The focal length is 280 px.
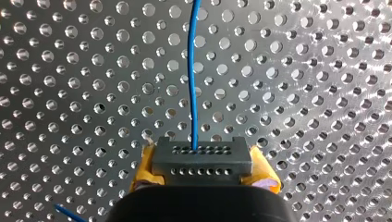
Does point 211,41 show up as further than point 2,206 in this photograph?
No

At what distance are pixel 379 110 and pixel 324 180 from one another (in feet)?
0.247

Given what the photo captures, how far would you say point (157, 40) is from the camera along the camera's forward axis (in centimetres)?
21.8

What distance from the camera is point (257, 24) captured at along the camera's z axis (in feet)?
0.702

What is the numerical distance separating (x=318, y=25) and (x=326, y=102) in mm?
63

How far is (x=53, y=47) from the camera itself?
221 mm

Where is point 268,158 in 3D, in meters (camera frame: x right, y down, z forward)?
(0.063, 0.035, 0.246)

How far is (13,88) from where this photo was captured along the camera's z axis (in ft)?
0.760

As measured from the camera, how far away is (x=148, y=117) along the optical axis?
0.776ft

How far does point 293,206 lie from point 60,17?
257 millimetres

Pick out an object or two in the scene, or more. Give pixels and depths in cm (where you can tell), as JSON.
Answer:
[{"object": "blue cable", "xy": [192, 69]}, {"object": "black connector", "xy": [201, 156], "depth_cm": 11.7}]

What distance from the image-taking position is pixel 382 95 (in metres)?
0.229

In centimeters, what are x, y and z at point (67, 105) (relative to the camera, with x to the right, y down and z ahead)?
(-10.8, -1.2, 23.4)

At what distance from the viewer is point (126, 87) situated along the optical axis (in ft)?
0.755

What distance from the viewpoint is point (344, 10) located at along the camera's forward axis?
0.691ft

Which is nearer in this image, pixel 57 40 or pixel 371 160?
pixel 57 40

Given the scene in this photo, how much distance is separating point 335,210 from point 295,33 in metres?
0.167

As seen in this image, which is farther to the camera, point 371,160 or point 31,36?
point 371,160
